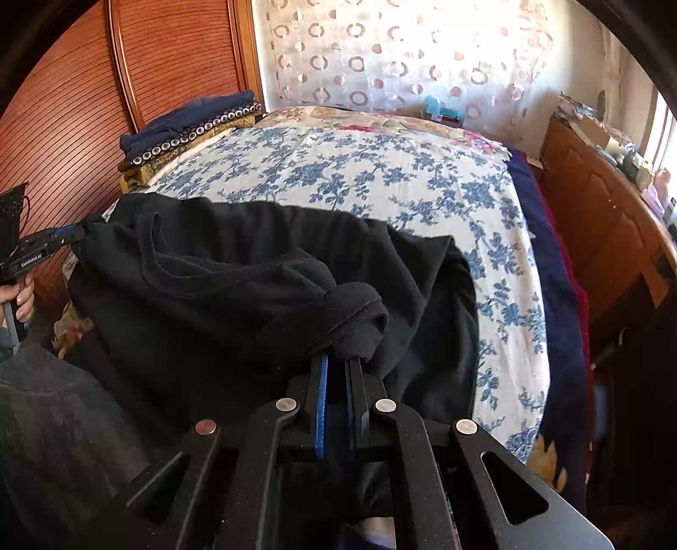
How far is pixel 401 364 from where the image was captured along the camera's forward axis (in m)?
0.157

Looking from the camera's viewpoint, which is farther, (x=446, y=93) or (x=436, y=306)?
(x=446, y=93)

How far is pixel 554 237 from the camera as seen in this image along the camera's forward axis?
0.665 meters

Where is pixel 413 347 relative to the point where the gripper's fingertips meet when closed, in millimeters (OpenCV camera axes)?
(49, 3, 37)

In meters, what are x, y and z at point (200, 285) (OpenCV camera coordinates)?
(-0.091, -0.002, 0.159)

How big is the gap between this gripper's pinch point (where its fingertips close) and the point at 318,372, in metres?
0.040

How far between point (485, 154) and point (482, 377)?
4.201 ft

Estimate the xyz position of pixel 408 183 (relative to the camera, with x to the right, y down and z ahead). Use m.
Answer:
(0.086, -0.127, 0.295)

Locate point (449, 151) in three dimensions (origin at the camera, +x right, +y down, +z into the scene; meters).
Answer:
(0.183, -0.222, 0.358)

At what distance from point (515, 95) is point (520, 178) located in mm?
1100

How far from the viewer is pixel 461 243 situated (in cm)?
23.3

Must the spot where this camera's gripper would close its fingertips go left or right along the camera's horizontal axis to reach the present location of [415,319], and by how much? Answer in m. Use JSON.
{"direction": "right", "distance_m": 0.049}

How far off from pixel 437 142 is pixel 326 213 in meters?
1.166

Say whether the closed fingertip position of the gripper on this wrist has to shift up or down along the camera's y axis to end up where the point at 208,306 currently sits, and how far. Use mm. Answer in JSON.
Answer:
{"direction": "up", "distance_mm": 25}

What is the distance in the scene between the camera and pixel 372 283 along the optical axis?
0.179m

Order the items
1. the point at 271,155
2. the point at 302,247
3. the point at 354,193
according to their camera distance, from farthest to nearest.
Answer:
1. the point at 271,155
2. the point at 354,193
3. the point at 302,247

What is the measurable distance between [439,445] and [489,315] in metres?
0.155

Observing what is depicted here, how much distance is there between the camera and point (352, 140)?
14.96 inches

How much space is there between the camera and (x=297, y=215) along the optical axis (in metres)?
0.218

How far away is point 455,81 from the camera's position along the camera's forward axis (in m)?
1.361

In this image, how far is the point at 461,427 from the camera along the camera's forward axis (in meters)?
0.062

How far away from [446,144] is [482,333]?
1222 mm

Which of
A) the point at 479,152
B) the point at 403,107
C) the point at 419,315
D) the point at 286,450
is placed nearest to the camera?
the point at 286,450

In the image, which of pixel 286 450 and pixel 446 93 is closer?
pixel 286 450

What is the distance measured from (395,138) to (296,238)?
0.995 ft

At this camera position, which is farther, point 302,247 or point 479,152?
point 479,152

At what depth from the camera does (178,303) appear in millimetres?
156
